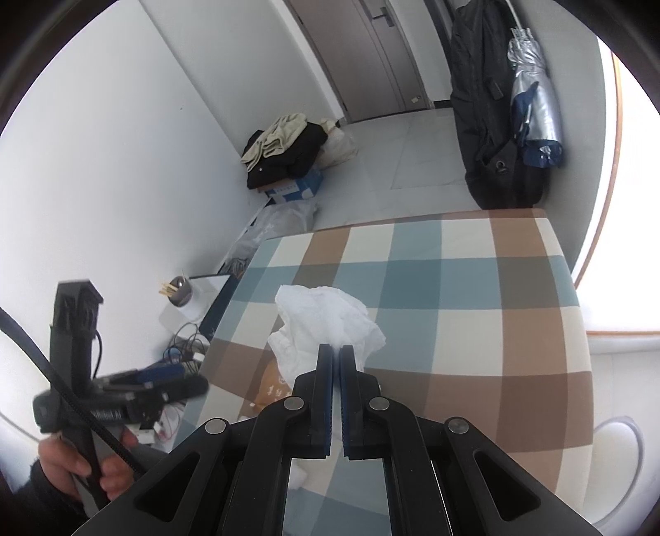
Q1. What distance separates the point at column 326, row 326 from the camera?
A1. 12.6 centimeters.

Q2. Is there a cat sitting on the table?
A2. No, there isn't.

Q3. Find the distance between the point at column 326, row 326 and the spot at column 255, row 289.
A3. 25.3 centimeters.

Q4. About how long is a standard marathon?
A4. About 42.2 kilometres

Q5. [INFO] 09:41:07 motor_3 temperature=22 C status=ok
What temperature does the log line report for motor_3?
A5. The log line reports 22 C for motor_3.

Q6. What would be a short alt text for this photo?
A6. Gripper over a checked tabletop

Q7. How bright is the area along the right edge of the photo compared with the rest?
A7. Part of the right edge is very bright and looks washed out, more so than most of the scene.

